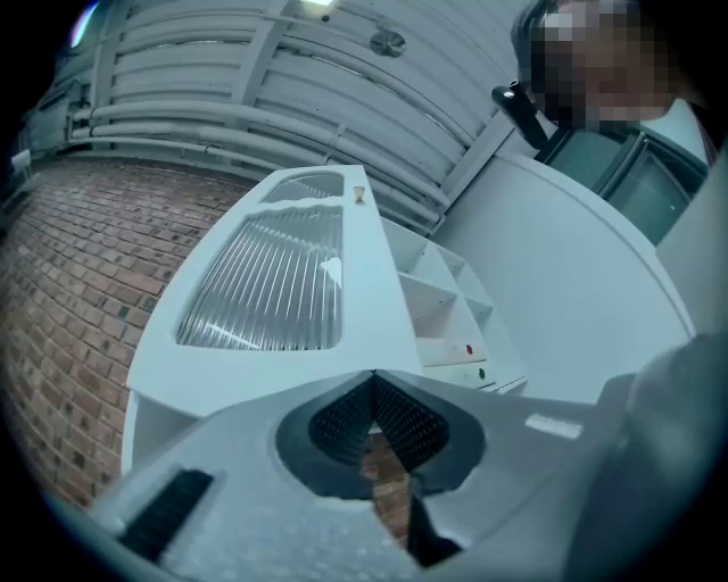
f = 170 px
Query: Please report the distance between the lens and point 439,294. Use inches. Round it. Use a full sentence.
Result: Point 439,294 has a depth from the camera of 21 in.
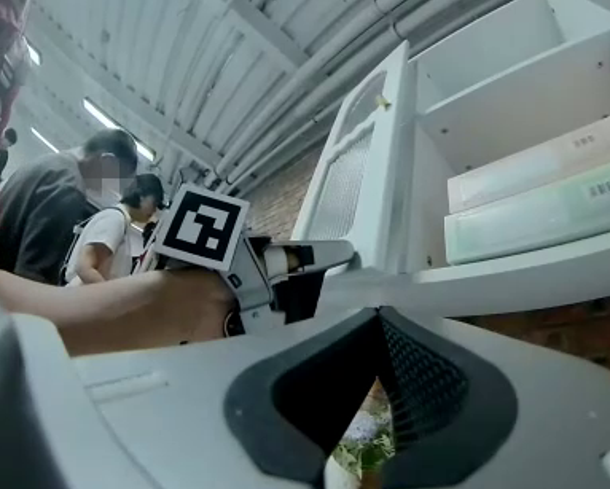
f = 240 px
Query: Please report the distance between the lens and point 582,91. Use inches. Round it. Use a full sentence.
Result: Point 582,91 has a depth from the camera of 7 in.
